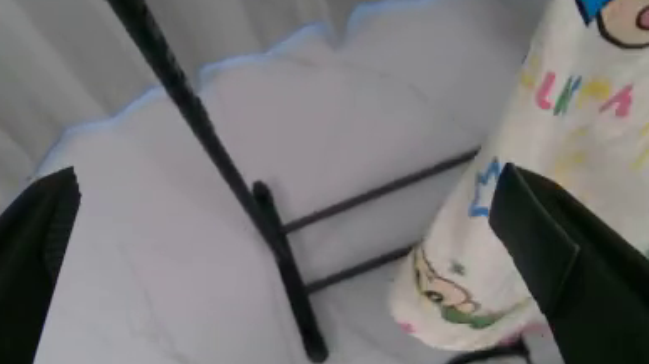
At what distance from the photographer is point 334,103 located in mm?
1343

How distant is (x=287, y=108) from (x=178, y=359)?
64.8cm

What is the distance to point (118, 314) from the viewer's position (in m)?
1.13

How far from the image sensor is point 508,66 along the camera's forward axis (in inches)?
51.46

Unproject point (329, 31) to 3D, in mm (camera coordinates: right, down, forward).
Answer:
(8, -393, 1456)

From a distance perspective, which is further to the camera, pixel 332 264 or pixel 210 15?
pixel 210 15

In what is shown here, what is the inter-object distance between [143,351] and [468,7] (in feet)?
3.67

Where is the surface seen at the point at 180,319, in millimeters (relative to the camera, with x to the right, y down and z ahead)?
(-302, 290, 1107)

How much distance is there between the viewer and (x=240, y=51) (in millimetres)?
1483

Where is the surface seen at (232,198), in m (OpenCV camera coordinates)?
(-0.214, 0.040, 1.244)

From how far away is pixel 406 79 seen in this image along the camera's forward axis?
4.398 ft

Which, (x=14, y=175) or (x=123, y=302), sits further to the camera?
(x=14, y=175)

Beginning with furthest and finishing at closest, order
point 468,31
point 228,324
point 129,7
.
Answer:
point 468,31 → point 228,324 → point 129,7

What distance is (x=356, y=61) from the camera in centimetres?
139.6

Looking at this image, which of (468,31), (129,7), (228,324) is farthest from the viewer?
(468,31)

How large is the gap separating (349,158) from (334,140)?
0.06 meters

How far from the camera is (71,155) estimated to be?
54.41 inches

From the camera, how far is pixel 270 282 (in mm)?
1123

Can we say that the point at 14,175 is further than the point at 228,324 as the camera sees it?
Yes

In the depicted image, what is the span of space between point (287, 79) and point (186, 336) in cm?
68.6

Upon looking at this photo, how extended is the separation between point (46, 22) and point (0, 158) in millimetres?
409

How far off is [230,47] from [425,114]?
0.57 metres

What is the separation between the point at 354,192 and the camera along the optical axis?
121.0 cm
